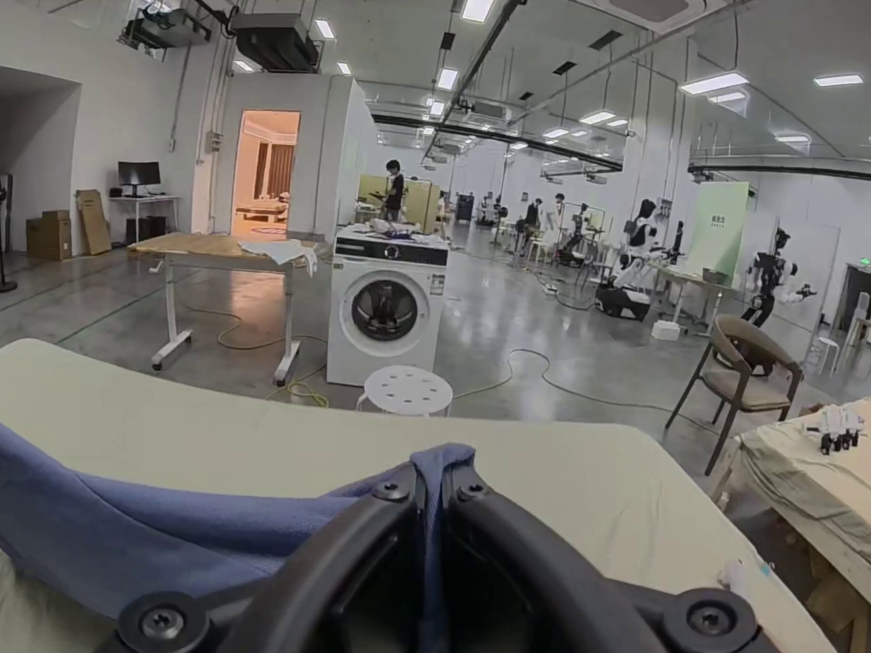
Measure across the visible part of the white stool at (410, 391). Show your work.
Actual size ≈ 31.5 cm
Opposite edges: (364, 384), (453, 398)
Apparent size = sqrt((453 - 364)^2 + (398 - 384)^2) = 90 px
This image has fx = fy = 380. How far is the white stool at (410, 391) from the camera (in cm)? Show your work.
Distance from the camera = focal length * actual size / apparent size = 380 * 31.5 / 90 = 133.0 cm
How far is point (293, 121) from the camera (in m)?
6.18
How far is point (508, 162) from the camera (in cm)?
747.3
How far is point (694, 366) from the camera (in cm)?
318.1
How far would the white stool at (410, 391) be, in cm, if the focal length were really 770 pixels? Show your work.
Distance from the camera = focal length * actual size / apparent size = 770 * 31.5 / 90 = 269.5 cm
